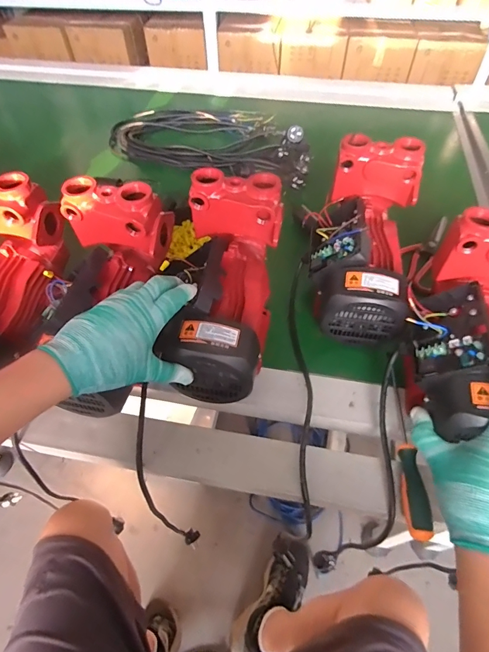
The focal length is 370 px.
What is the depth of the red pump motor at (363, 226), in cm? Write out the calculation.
Endpoints: (369, 138), (348, 344)
True size ≈ 30.7 cm
Size in the image = sqrt((369 - 348)^2 + (344 - 138)^2) = 207 px
Depth = focal length * true size / size in the image = 370 * 30.7 / 207 = 54.9 cm
